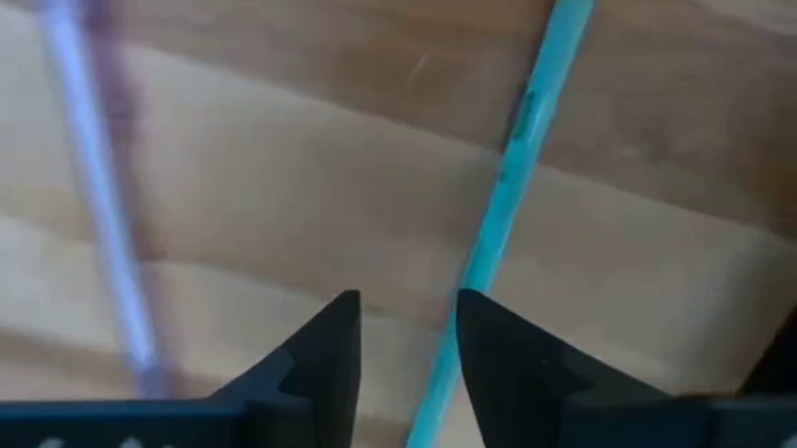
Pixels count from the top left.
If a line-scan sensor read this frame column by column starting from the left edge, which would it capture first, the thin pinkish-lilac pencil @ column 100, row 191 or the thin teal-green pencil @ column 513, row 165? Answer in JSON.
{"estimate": "the thin pinkish-lilac pencil"}

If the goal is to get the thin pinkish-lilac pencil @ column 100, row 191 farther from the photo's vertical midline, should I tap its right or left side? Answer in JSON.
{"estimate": "right"}

